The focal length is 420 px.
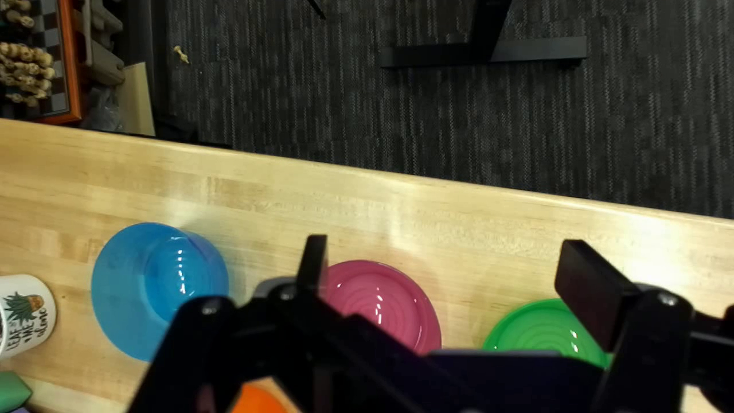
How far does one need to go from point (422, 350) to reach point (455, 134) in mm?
1030

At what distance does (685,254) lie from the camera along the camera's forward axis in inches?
12.76

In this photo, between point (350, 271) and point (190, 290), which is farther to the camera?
point (190, 290)

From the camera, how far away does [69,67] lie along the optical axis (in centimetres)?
99.6

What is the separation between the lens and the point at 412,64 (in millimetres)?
1281

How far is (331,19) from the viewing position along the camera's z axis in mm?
1352

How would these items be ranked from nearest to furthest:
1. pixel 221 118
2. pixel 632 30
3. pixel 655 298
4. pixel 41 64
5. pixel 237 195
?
pixel 655 298 < pixel 237 195 < pixel 41 64 < pixel 632 30 < pixel 221 118

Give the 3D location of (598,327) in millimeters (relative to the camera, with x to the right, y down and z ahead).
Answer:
(73, 38, 132)

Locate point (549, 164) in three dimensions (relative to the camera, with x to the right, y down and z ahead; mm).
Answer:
(532, -123, 1233)

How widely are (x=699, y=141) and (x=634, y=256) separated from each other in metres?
1.100

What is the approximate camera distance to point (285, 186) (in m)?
0.381

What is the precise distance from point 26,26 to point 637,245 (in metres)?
1.310

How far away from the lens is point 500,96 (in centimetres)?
125.9

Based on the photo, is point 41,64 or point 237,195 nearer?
point 237,195

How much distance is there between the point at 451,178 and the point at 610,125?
18.48 inches

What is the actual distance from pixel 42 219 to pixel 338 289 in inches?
12.61

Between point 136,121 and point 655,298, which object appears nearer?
point 655,298

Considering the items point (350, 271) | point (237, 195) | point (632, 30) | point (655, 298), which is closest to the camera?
point (655, 298)

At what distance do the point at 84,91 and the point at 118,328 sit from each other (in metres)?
0.954

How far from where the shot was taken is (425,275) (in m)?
0.363

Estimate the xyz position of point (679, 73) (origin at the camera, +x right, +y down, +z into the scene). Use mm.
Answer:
(860, -369, 1160)

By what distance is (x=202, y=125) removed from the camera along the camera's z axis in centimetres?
145.9

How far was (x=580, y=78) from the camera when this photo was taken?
1.212 metres
